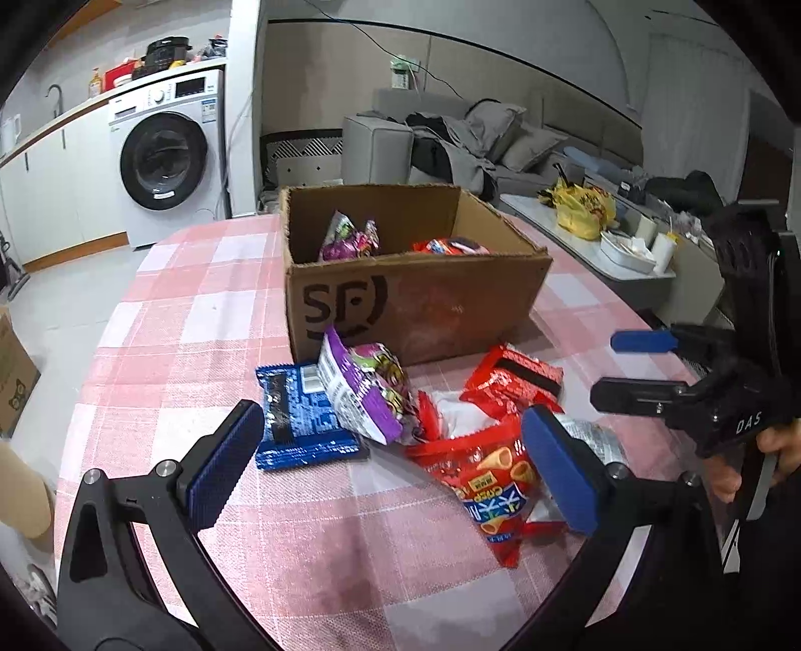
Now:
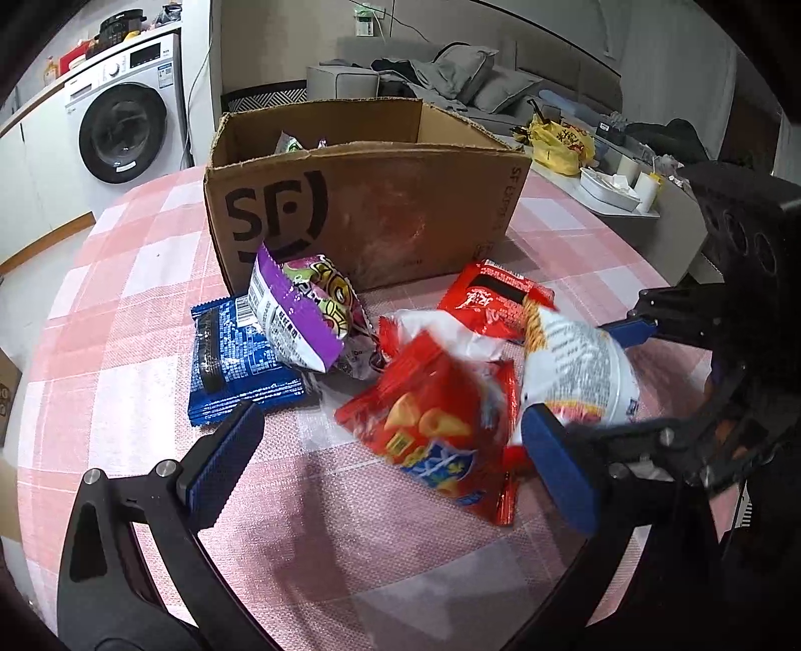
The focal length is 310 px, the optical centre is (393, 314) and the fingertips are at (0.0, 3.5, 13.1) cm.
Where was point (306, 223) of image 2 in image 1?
[367, 313]
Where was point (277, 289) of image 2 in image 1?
[348, 373]
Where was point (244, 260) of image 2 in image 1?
[311, 337]
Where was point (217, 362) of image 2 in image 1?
[286, 420]
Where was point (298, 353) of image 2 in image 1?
[365, 427]
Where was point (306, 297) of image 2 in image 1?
[372, 384]
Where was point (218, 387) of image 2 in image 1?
[285, 440]
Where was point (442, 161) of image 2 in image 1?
[480, 267]
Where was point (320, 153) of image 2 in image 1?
[385, 262]
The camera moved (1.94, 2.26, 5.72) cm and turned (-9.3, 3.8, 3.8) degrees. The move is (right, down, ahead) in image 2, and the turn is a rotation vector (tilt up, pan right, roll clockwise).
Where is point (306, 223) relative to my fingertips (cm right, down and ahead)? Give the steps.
Match in image 1: (367, 313)
Lens distortion: too large to triangulate
Depth by eye: about 20.6 cm
Right of the camera: about -6.1 cm
Down from the camera: about -6.4 cm
From the fingertips = (right, down, depth) - fingertips = (-6.1, -6.4, 20.6) - (0.0, 3.5, 13.1) = (-6.1, -9.9, 7.5) cm
Would the fingertips close on that exact spot? no
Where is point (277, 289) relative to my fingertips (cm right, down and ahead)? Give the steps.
Match in image 1: (348, 373)
Lens distortion: too large to triangulate
Depth by eye: about 16.0 cm
Right of the camera: about -6.3 cm
Down from the camera: about -1.4 cm
From the fingertips = (right, down, depth) - fingertips = (-6.3, -1.4, 16.0) - (0.0, 3.5, 13.1) = (-6.3, -4.9, 2.9) cm
Would the fingertips close on that exact spot? no
